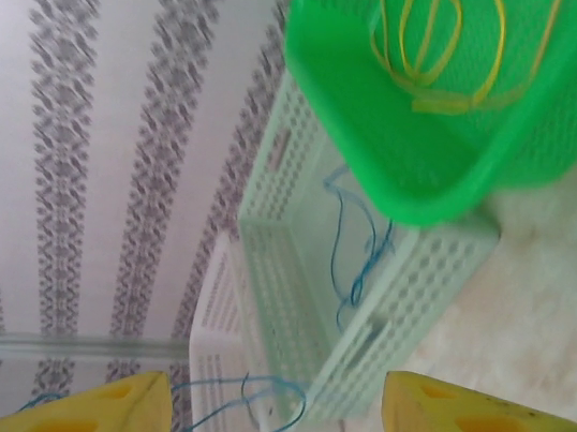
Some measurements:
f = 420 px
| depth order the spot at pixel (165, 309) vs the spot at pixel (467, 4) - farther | spot at pixel (165, 309) |
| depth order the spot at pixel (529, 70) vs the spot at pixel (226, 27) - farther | spot at pixel (226, 27) |
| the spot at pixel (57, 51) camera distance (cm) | 50.5 |
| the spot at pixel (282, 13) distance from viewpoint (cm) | 52.6 |
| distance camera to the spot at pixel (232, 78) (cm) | 57.0 |
